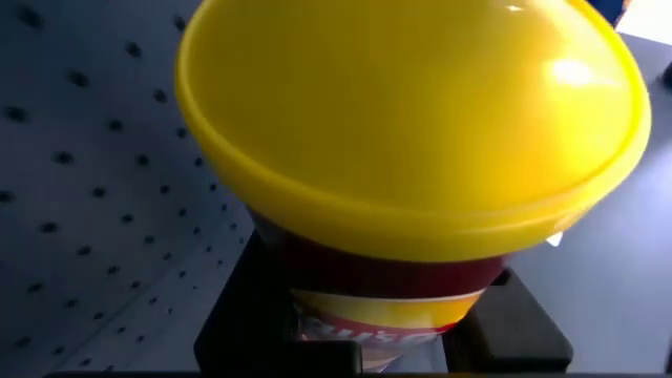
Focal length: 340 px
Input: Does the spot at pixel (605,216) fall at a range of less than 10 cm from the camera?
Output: no
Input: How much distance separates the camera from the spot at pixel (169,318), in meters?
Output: 0.270 m
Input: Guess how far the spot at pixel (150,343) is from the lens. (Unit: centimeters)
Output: 26.1 cm
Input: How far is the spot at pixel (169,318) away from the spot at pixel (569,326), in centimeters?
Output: 29.6 cm
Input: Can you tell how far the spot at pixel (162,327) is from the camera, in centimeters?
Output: 26.7 cm
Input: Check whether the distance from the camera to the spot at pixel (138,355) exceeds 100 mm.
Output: yes
